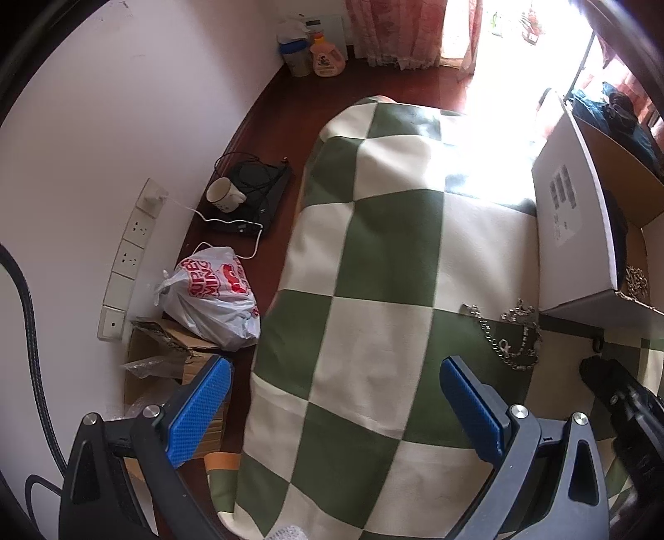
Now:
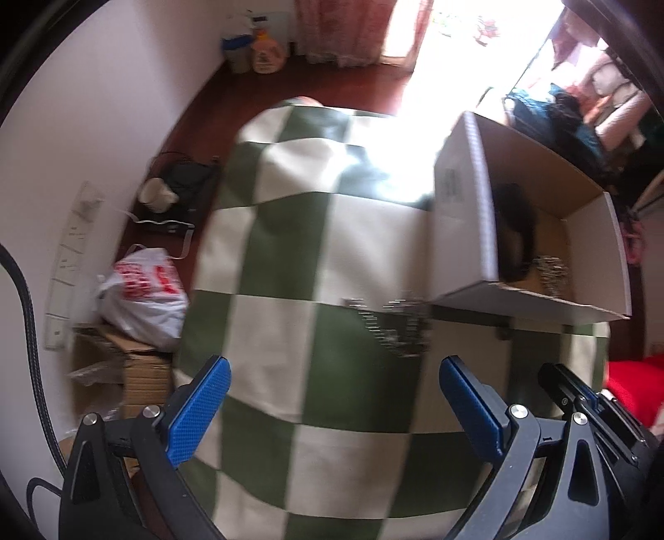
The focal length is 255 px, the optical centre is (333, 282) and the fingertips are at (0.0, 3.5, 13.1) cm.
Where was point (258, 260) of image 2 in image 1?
[360, 260]
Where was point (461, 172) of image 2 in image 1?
[570, 177]
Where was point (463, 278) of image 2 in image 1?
[585, 287]
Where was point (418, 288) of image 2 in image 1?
[529, 296]
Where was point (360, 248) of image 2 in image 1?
[476, 251]
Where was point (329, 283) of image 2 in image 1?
[446, 288]
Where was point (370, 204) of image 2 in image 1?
[480, 205]
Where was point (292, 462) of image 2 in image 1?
[383, 479]
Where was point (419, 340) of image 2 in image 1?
[530, 351]
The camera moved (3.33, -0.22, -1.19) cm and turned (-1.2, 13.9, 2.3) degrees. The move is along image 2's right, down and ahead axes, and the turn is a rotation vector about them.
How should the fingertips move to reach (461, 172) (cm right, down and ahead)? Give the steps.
In image 1: (570, 177)
Lens distortion: too large to triangulate
Depth ≈ 12.5 cm
Right of the camera ≈ 7.4 cm
Down from the camera ≈ -6.4 cm
Offset = (right, down, depth) - fingertips = (7.4, -6.4, 12.5) - (0.0, 3.5, 13.1) = (7.4, -9.9, -0.6) cm
Would the fingertips close on that exact spot? no
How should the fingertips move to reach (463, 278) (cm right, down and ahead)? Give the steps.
In image 1: (585, 287)
Lens distortion: too large to triangulate
Depth ≈ 11.4 cm
Right of the camera ≈ 6.4 cm
Down from the camera ≈ -0.2 cm
Offset = (right, down, depth) - fingertips = (6.4, -0.2, 11.4) - (0.0, 3.5, 13.1) = (6.4, -3.7, -1.7) cm
Would the fingertips close on that exact spot? no
